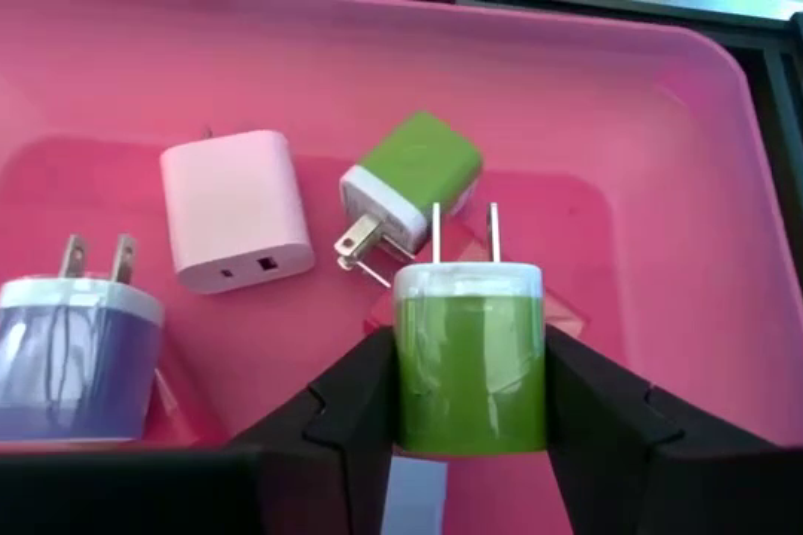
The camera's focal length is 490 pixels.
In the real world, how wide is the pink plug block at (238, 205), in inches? approximately 1.6 in
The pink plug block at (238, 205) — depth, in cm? approximately 15.2 cm
